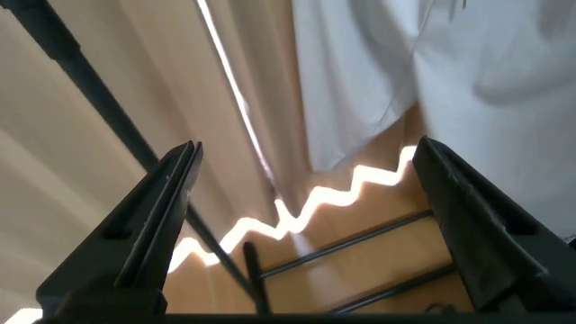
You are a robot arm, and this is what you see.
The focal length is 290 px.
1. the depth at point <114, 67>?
Maybe 0.444 m.
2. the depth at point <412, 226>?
Maybe 0.823 m.
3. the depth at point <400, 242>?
Maybe 0.802 m.
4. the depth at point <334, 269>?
Maybe 0.791 m.
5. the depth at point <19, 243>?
Maybe 0.629 m.
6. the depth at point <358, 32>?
Maybe 0.369 m.
